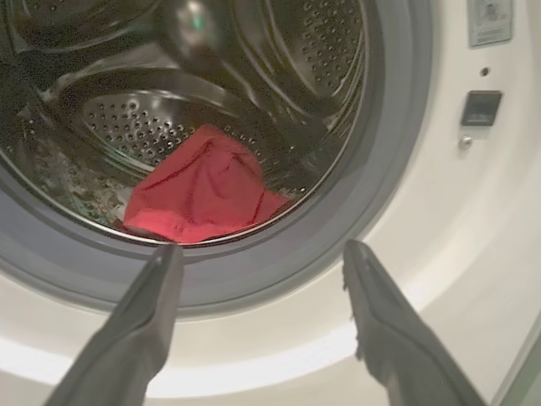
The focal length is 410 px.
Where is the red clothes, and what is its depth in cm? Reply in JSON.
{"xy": [203, 186], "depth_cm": 43.1}
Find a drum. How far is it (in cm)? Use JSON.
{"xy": [143, 41], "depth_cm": 54.5}
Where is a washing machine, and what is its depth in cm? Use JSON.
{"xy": [538, 208], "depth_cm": 27.6}
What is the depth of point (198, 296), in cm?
32.5
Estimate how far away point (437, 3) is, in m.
0.219
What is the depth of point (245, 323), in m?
0.344
